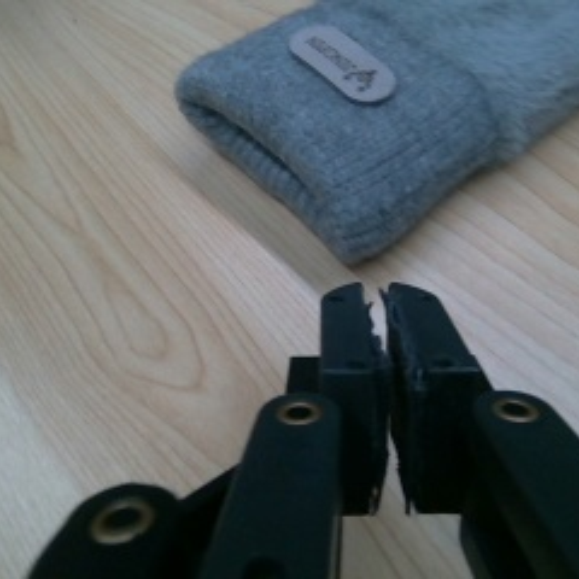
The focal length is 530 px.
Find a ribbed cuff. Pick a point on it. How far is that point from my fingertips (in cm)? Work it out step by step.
Where the fingertips would meet: at (373, 319), depth ≈ 11.2 cm
Ribbed cuff: at (360, 162), depth ≈ 14.5 cm
Forward = object depth − fingertip depth = 14.5 − 11.2 = 3.3 cm
Right of the fingertips ≈ -0.1 cm
Down from the fingertips ≈ -4.1 cm
Total distance = √(forward² + right² + down²) = √(3.3² + (-0.1)² + (-4.1)²) = 5.3 cm
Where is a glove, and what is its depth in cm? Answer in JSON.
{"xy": [379, 95], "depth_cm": 15.2}
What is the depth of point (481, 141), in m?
0.155
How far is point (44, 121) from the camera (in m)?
0.187
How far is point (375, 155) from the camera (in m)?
0.146
